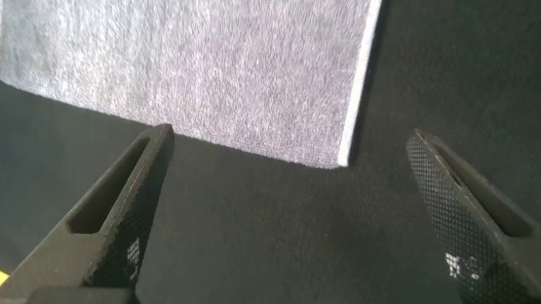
In this photo, of the spot at x=441, y=91 and the spot at x=318, y=191, the one closer to the camera is the spot at x=441, y=91.
The z-distance from the camera to the spot at x=211, y=249 is 0.249 m.
The depth of the spot at x=468, y=205 is 0.088 m.
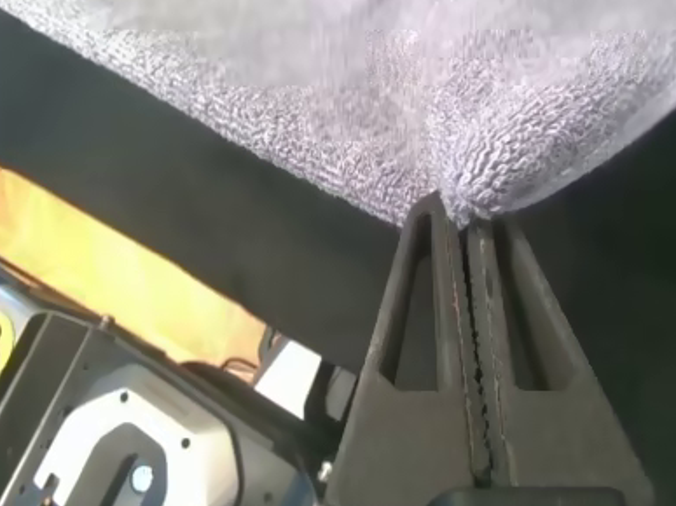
In this photo, of the spot at x=247, y=283 and the spot at x=596, y=264, the one closer to the camera is the spot at x=596, y=264.
The z-distance from the camera to the spot at x=603, y=184 is 0.258 m.
The depth of the spot at x=55, y=409 is 0.437 m.
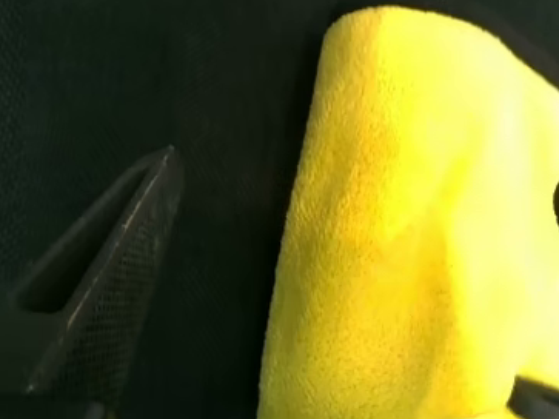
The z-distance from the camera to the spot at x=307, y=94 is 0.192 m.
The depth of the spot at x=254, y=262 is 0.175 m.
